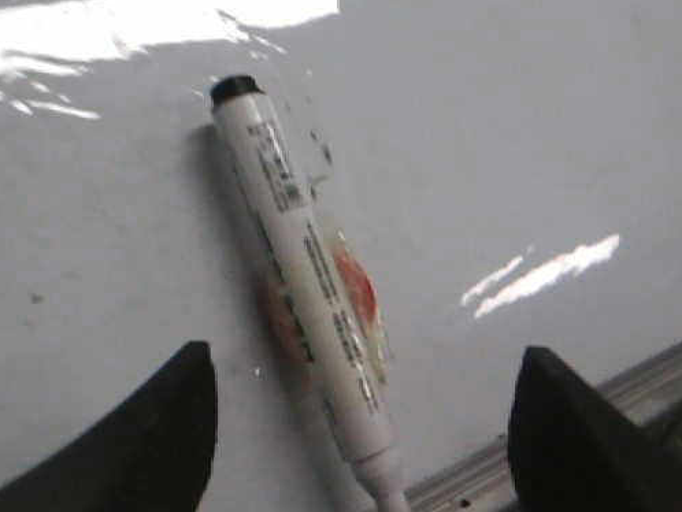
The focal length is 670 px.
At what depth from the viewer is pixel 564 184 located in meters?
0.245

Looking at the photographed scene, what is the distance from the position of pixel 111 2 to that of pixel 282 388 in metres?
0.119

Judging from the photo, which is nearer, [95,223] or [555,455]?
[555,455]

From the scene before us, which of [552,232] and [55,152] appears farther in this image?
[552,232]

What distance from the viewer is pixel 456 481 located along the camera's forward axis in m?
0.209

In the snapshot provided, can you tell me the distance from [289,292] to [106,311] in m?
0.047

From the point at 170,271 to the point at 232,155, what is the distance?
0.035m

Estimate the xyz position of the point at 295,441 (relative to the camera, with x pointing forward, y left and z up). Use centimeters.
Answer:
(19.2, 1.2, -5.1)

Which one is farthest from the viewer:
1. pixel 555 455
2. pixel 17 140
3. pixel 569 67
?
pixel 569 67

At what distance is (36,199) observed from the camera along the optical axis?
0.573 ft

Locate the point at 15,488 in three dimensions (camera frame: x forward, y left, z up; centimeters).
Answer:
(7.6, 3.4, -2.4)

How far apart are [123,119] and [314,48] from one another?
64 millimetres

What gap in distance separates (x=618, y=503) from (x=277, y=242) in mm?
118

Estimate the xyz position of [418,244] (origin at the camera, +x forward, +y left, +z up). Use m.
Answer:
(0.217, -0.025, 0.004)

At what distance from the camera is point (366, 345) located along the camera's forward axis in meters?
0.188

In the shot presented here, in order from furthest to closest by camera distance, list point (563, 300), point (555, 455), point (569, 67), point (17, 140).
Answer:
point (569, 67), point (563, 300), point (17, 140), point (555, 455)

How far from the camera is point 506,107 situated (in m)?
0.240

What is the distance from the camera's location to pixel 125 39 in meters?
0.189

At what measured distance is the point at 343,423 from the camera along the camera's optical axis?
18.0 cm

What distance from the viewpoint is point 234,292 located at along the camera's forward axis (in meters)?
0.191

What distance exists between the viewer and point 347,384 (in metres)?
0.179

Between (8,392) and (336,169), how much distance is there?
105 millimetres

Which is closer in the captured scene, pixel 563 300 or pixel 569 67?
pixel 563 300
